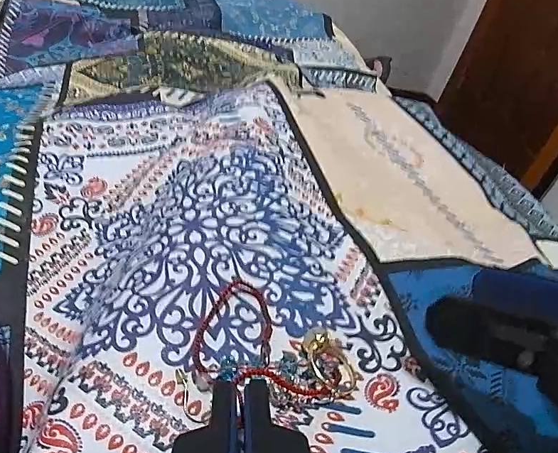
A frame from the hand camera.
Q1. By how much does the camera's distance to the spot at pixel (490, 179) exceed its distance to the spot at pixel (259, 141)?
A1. It's 12.0 cm farther away.

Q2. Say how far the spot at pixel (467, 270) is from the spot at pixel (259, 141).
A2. Around 12.6 cm.

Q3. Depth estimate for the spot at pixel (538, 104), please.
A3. The camera is 154.1 cm from the spot at pixel (538, 104).

